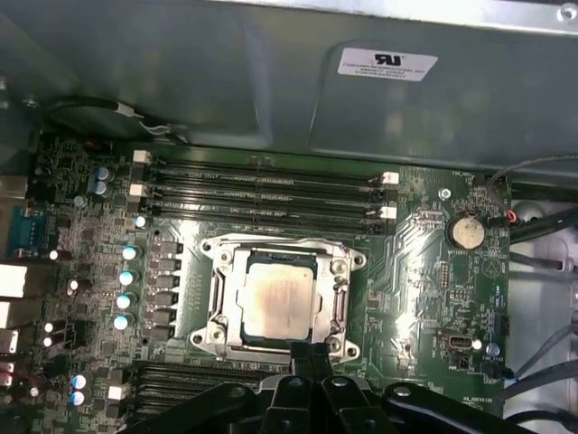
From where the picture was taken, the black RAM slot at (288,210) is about 8.8 in away.
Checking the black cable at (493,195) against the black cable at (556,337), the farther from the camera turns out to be the black cable at (493,195).
